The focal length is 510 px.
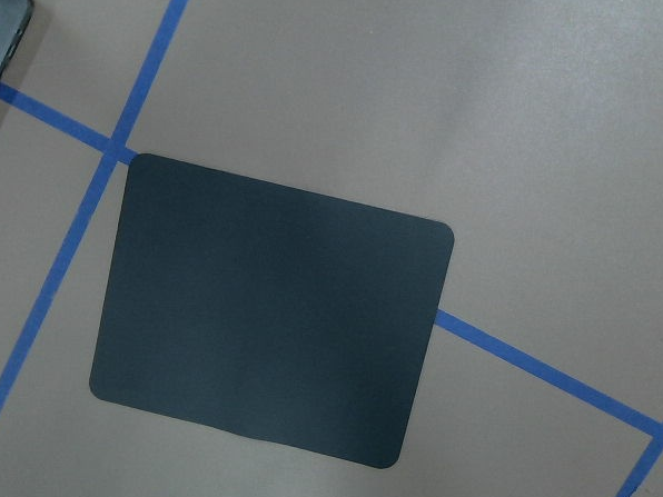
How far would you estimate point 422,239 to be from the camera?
1.063 feet

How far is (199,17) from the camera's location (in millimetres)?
318

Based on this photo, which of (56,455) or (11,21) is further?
(56,455)

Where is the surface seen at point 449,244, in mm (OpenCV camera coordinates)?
(75, -3, 324)

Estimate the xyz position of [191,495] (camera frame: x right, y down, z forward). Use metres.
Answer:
(-0.094, 0.167, 0.344)

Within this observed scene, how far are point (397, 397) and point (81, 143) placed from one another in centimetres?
26.0

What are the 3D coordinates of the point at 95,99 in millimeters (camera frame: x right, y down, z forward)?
(-149, -94, 324)

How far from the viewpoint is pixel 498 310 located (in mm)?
327

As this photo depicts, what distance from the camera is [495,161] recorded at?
0.319 m

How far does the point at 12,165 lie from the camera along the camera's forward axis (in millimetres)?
330

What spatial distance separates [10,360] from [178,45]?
0.236m

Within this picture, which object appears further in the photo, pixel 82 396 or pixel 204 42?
pixel 82 396

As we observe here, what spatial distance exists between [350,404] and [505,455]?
10.6 cm

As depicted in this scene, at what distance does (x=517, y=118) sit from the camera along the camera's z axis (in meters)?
0.316

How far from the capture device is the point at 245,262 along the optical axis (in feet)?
1.081

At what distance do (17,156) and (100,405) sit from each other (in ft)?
0.564

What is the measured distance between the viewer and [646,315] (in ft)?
1.061

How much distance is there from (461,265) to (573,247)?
7.0 centimetres

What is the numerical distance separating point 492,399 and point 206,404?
0.187m

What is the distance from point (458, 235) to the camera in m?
0.323
